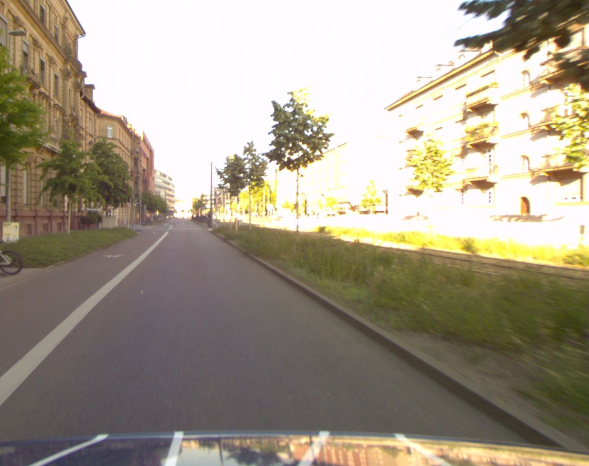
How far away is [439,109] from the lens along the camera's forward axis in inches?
1915

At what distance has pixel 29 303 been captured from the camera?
718cm

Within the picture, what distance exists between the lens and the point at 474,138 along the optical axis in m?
42.1

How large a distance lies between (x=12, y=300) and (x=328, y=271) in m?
6.67

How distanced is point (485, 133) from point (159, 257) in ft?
108

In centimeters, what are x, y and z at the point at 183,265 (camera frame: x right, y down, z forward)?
(-382, 109, 1392)

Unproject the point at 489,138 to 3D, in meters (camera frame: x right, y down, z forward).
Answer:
(14.69, -7.69, 40.01)

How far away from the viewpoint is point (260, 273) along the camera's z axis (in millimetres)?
12036

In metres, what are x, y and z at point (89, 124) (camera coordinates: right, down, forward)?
(-21.19, -11.19, 40.10)

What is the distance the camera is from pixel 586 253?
50.3 ft

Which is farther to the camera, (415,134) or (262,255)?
(415,134)

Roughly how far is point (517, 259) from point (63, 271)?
15718 mm

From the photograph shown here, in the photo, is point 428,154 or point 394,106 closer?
point 428,154

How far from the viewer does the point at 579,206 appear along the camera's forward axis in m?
33.4

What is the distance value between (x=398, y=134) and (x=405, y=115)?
262 centimetres

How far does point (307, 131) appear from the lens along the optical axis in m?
13.3

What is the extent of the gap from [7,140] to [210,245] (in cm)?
1227

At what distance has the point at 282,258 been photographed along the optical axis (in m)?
14.7

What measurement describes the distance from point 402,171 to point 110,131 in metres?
39.3

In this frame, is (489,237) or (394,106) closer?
(489,237)

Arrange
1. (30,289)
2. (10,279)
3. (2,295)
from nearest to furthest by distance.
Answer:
(2,295) → (30,289) → (10,279)

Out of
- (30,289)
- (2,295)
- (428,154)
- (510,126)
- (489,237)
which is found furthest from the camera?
(510,126)

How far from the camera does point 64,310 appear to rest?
6827 mm
